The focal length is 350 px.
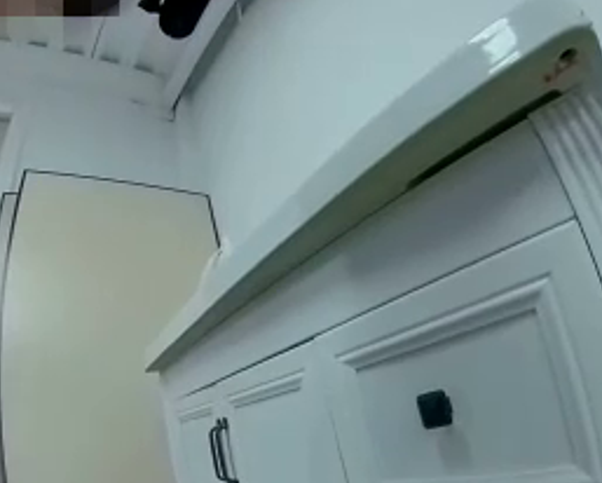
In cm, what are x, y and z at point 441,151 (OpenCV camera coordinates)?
(11.8, -8.2, 29.5)

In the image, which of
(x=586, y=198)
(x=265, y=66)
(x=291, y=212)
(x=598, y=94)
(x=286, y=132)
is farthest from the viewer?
(x=265, y=66)

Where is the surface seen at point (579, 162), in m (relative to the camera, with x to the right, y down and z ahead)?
(0.198, -0.070, 0.215)

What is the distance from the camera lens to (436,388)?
27.1 cm

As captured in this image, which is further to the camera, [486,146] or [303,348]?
[303,348]

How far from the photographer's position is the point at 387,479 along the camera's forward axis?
287 millimetres

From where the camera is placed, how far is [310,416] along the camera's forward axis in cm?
39.4

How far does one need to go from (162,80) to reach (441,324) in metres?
2.98

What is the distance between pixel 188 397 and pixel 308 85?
1215 millimetres

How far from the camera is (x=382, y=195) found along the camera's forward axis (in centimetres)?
34.7

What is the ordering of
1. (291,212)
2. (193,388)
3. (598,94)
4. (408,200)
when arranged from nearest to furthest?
(598,94) → (408,200) → (291,212) → (193,388)

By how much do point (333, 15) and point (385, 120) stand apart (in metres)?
1.35

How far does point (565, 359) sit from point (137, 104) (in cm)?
289.8

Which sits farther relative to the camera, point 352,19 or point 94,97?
point 94,97

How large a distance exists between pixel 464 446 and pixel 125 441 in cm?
124.5

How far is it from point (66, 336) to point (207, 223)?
909 millimetres

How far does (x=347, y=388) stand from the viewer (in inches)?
13.87

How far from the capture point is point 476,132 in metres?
0.28

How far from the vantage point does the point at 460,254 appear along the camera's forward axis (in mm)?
283

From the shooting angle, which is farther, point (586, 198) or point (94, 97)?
point (94, 97)

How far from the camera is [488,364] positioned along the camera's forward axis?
0.24m

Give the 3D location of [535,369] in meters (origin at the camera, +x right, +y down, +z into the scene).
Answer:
(0.171, 0.087, 0.209)

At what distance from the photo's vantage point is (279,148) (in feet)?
4.95
